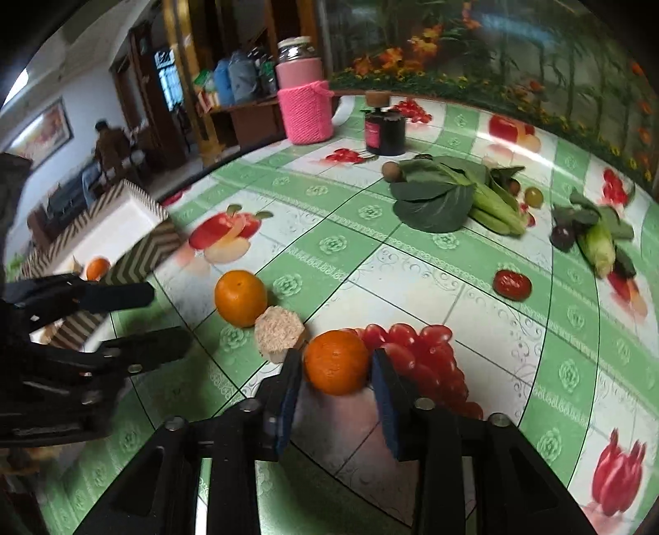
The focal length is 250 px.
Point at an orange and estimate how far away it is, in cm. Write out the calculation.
Position in the image: (337, 361)
Edges: (332, 395), (340, 330)
Size in the image = sqrt((340 - 332)^2 + (395 - 330)^2) = 65 px
Real size ≈ 3.0 cm
Depth = focal length * real size / size in the image = 250 * 3.0 / 65 = 11.5 cm
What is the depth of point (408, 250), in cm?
18.0
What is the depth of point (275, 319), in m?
0.129
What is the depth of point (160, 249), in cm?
19.9
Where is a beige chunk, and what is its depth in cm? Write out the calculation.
Position in the image: (278, 327)
Edges: (258, 348), (298, 316)
Size in the image = sqrt((298 - 258)^2 + (348 - 316)^2) = 51 px
Real size ≈ 2.7 cm
Depth = focal length * real size / size in the image = 250 * 2.7 / 51 = 13.2 cm
